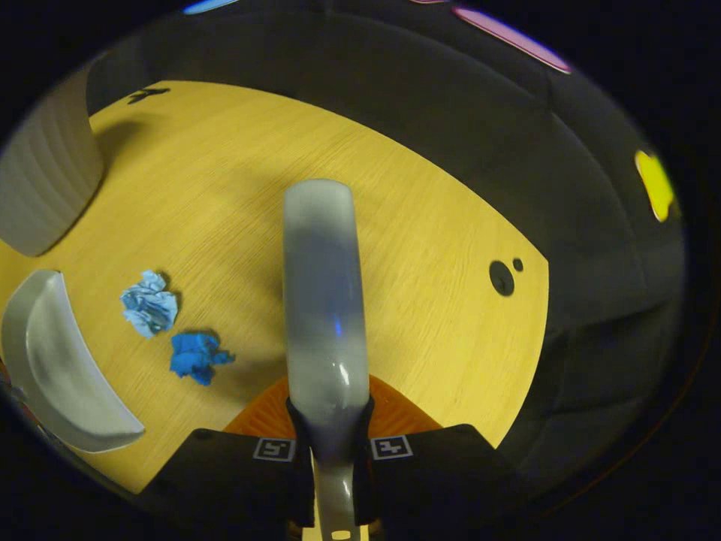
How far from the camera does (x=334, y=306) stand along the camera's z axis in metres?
0.09

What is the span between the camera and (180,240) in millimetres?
141

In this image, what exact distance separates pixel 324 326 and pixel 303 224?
0.05 metres

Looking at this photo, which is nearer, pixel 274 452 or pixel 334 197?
pixel 274 452

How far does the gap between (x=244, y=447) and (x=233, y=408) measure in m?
0.09

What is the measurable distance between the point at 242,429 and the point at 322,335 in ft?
0.18

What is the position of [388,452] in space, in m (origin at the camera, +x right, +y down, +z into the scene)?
(0.012, 0.063, 0.057)

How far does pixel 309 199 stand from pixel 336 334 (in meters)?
0.06

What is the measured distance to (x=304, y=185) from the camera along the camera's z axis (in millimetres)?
102

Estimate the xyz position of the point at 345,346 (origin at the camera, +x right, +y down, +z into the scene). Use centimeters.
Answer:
(-0.5, 3.3, 9.1)

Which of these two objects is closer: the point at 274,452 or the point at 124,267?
the point at 274,452

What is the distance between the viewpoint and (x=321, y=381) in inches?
3.41

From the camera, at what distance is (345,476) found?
8.4 centimetres

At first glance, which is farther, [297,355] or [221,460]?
[297,355]

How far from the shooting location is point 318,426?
0.277 ft

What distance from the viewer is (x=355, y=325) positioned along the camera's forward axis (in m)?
0.10

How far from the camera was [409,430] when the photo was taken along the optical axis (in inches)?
2.97

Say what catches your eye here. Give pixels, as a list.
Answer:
- pale ball (149, 302)
- dark ball (195, 355)
- bin (41, 180)
